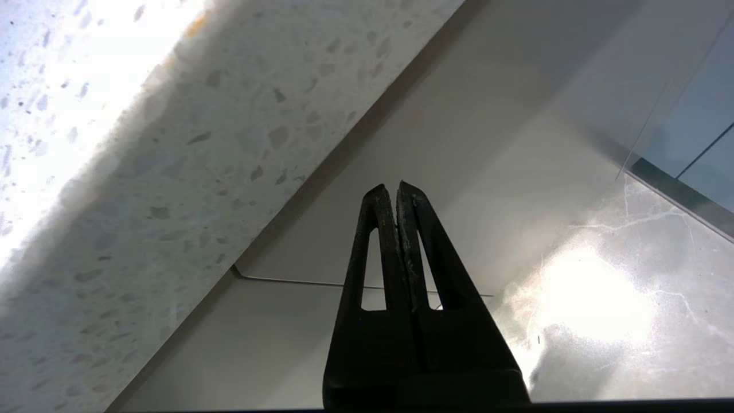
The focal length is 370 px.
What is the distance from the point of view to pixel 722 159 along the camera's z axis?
51.1 cm
